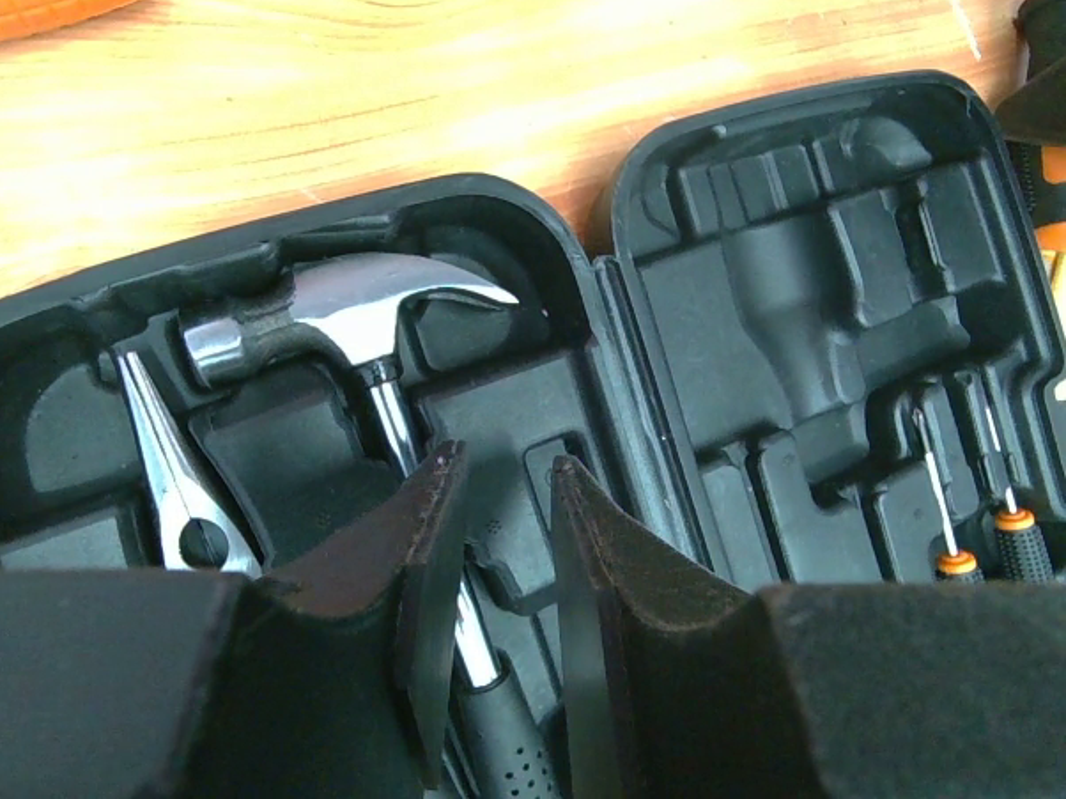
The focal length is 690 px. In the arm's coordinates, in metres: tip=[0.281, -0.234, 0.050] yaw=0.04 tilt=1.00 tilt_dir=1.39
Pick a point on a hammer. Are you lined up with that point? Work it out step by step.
Hammer: pixel (349, 312)
Going straight down, the gripper lands at: (487, 464)
Error right in the image ≈ -0.033 m
Error up in the image ≈ 0.034 m
Image right, in the arm's axes = (cos(yaw), sin(yaw)) = (cos(0.04), sin(0.04)) = (0.999, 0.040)
Image up, in the arm's axes = (-sin(yaw), cos(yaw)) = (-0.040, 0.999)
Move = error right · image right + error up · image up = -0.033 · (0.999, 0.040) + 0.034 · (-0.040, 0.999) = (-0.034, 0.033) m
New position = tip + move = (0.281, -0.234) + (-0.034, 0.033) = (0.247, -0.201) m
Length of the move = √((-0.034)² + 0.033²) = 0.047 m
Lined up (within 0.02 m)? 0.047 ≥ 0.02, so no
